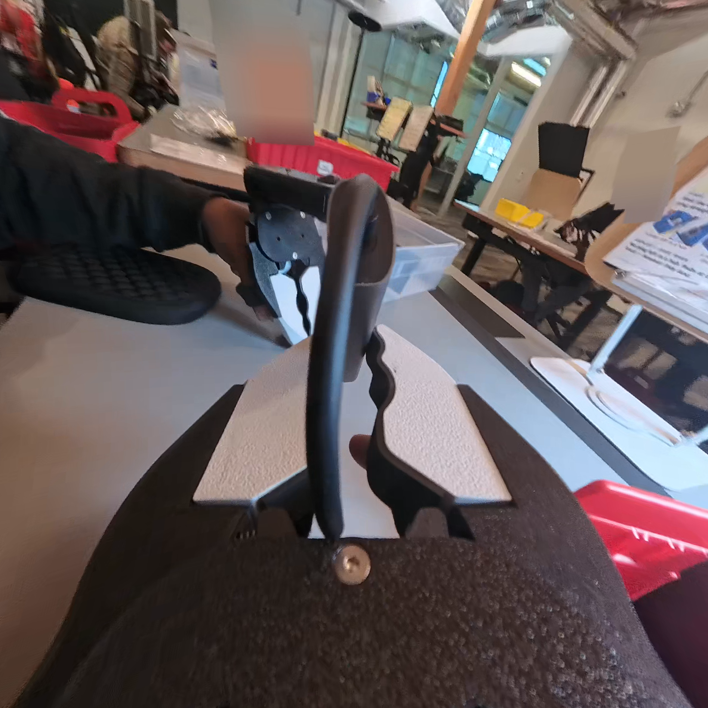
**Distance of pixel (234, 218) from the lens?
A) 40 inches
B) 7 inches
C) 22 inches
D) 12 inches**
D

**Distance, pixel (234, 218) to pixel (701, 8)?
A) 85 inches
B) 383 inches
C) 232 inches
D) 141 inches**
C

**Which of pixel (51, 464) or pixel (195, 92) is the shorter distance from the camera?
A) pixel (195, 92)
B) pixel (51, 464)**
B

